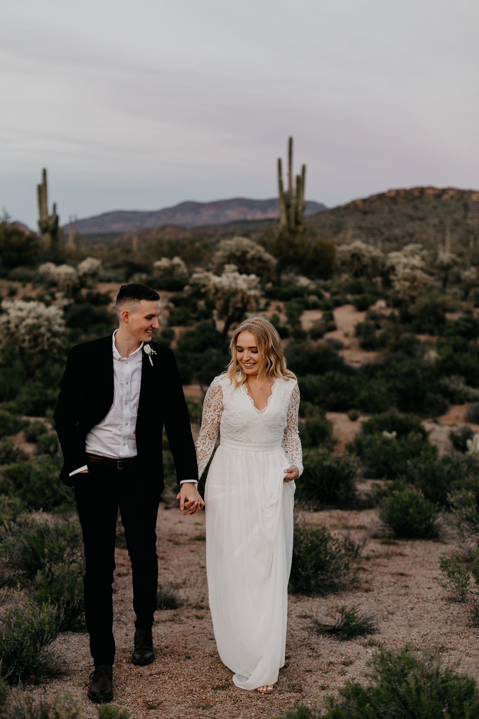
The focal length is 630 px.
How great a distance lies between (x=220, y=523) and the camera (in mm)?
3676

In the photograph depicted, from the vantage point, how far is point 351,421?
42.8ft

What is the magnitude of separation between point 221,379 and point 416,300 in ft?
64.0

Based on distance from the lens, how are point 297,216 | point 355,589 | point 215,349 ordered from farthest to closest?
point 297,216, point 215,349, point 355,589

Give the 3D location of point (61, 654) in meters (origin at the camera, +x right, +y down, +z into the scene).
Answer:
(-1.12, 1.85, 3.93)

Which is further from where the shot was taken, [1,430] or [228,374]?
[1,430]

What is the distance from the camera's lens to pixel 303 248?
103 feet

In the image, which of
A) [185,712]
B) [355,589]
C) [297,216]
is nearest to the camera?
[185,712]

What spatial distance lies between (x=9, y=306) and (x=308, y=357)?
27.3ft

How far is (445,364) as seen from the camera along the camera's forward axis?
52.3ft

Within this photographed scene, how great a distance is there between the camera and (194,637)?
4293 mm

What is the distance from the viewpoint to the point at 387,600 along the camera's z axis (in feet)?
16.4

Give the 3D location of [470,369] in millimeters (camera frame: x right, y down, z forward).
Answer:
(5776, 251, 15664)

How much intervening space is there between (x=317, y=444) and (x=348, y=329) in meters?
10.3

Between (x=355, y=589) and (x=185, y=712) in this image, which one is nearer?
(x=185, y=712)

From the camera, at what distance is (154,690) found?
137 inches

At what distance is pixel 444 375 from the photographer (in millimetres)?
15250

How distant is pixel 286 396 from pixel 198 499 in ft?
2.68

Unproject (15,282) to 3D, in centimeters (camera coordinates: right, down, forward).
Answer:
(-962, -328, 2689)

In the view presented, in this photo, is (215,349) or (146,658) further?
(215,349)

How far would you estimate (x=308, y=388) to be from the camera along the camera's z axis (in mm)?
14469

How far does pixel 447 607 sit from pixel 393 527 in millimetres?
1984

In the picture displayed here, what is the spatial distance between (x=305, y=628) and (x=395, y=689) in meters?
1.64
